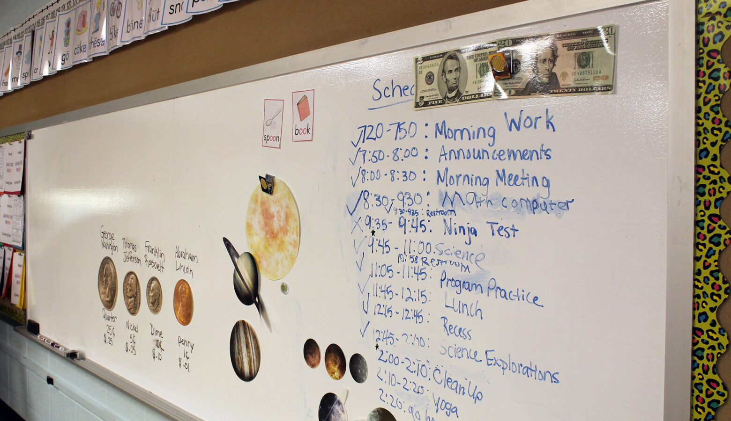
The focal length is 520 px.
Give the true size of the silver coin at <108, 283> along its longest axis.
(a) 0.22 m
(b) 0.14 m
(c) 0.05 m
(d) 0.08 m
(a)
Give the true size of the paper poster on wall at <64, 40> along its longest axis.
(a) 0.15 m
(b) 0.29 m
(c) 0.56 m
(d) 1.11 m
(b)
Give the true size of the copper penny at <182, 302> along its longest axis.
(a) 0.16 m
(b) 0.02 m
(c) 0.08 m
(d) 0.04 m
(a)
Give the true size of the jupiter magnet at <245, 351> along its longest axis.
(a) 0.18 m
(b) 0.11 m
(a)
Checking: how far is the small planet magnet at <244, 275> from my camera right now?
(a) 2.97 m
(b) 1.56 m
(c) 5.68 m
(b)
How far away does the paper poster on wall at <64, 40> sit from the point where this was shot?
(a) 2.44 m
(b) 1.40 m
(a)
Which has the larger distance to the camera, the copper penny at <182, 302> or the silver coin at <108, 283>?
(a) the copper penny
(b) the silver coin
(b)
